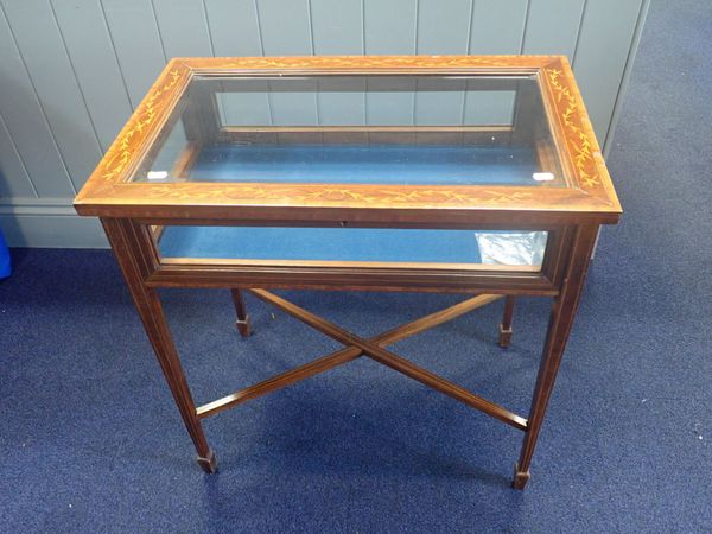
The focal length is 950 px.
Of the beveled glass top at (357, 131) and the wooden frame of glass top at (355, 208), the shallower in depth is the wooden frame of glass top.
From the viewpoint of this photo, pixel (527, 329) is 1.6 m away.
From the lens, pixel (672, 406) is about 1.4 m away.
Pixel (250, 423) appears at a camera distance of 1.4 m.
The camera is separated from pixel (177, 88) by 1.2 m.
